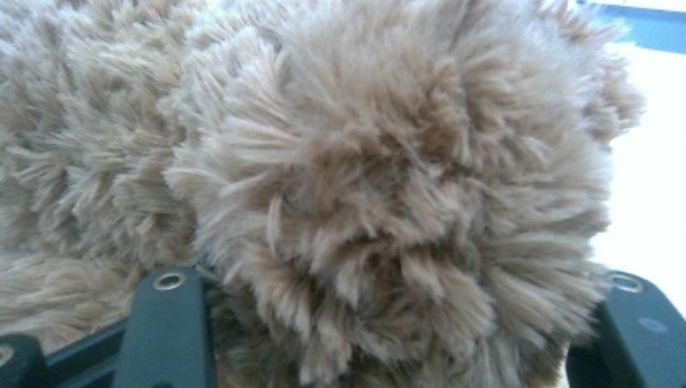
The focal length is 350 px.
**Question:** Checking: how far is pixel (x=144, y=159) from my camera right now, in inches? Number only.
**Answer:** 4.2

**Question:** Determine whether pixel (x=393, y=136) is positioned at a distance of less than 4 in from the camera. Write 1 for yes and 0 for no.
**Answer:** 1

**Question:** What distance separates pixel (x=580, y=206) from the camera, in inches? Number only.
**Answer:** 2.6

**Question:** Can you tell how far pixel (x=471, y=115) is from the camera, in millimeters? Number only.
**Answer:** 70

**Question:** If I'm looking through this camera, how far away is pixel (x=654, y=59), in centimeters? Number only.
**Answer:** 33.6

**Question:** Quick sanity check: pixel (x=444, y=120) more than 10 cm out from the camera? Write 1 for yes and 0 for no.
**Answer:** 0

